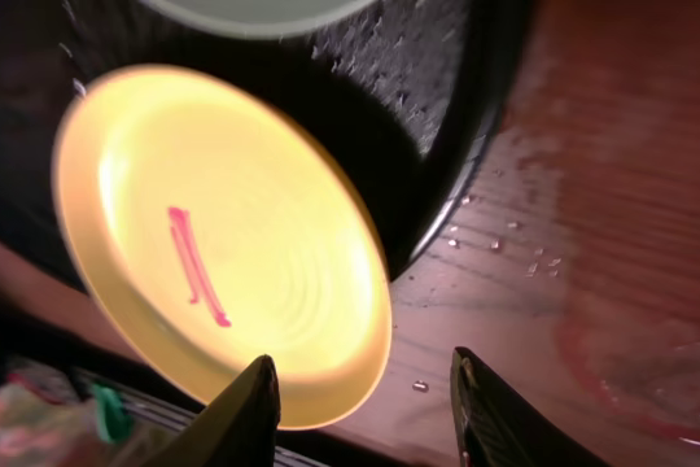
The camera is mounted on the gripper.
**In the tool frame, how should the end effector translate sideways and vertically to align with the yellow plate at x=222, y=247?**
left: 6.7 centimetres; down: 2.5 centimetres

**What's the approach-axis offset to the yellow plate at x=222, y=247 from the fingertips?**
11.9 centimetres

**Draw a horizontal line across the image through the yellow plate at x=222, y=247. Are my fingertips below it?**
yes

